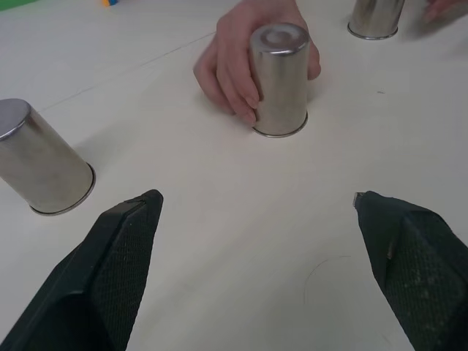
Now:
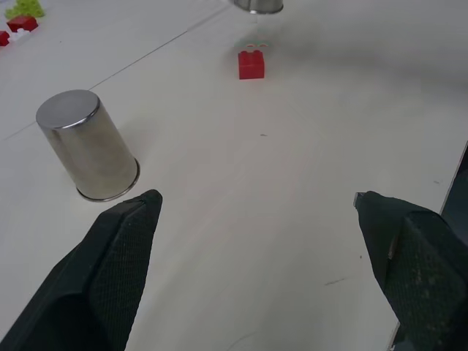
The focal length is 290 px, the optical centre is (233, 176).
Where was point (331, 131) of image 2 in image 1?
[457, 101]
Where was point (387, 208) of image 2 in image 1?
on the gripper
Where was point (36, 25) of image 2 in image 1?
out of view
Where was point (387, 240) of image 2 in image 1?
on the gripper
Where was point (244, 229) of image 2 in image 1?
[348, 172]
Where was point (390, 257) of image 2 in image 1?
on the gripper
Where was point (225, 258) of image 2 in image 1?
[326, 192]
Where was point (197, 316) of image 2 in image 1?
[293, 232]
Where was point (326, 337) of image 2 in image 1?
hidden
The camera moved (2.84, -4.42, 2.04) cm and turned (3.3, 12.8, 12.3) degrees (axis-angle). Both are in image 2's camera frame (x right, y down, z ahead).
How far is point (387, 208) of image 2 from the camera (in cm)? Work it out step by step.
In image 1: it moves with the camera, so can't triangulate
Depth by eye ≈ 8.1 cm
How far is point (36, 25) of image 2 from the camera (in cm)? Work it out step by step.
In image 1: out of view, so can't triangulate
Depth by eye ≈ 47.0 cm
